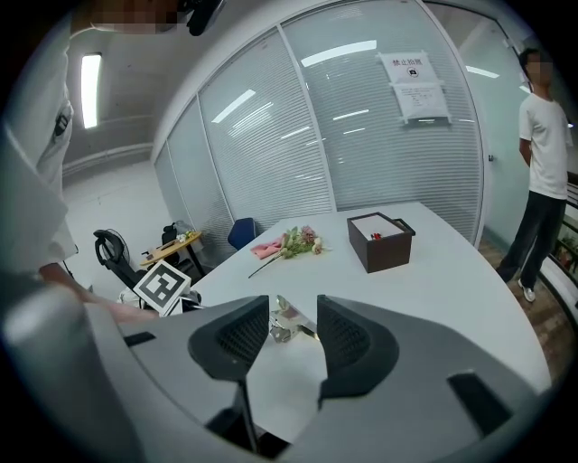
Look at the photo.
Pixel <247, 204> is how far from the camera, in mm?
1293 millimetres.
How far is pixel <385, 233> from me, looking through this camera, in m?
0.421 metres.
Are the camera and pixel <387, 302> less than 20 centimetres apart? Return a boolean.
False
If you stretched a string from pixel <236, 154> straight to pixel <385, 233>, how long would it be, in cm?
129.9 centimetres.
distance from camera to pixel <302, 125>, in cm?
78.7 centimetres.
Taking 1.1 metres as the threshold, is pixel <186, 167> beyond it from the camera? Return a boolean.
True
